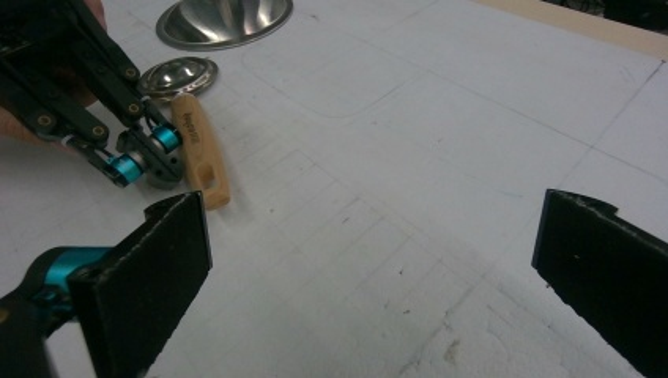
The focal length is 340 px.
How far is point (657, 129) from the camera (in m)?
0.220
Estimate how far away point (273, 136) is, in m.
0.243
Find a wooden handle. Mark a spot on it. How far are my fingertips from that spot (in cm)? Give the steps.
Where the fingertips would meet: at (360, 208), depth ≈ 11.2 cm
Wooden handle: at (200, 151), depth ≈ 20.8 cm
Forward = object depth - fingertip depth = 20.8 - 11.2 = 9.6 cm
Right of the fingertips ≈ -9.0 cm
Down from the fingertips ≈ -2.9 cm
Straight-line distance = √(forward² + right² + down²) = √(9.6² + (-9.0)² + (-2.9)²) = 13.5 cm
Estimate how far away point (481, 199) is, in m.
0.196
